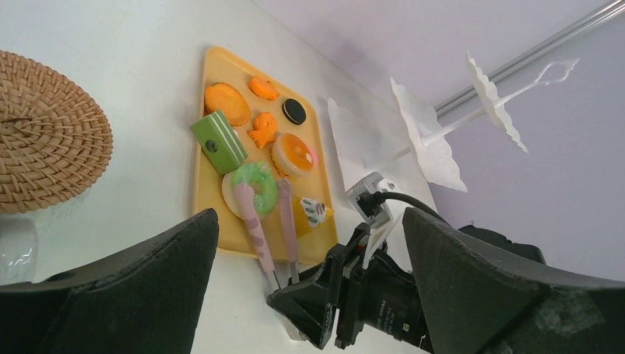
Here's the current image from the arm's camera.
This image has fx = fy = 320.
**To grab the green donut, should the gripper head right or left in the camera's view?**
Left.

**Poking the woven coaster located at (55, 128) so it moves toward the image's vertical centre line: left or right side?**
Left.

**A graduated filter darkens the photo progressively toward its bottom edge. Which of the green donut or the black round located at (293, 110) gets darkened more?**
The green donut.

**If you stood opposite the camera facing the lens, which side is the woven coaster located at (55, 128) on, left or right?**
Right.

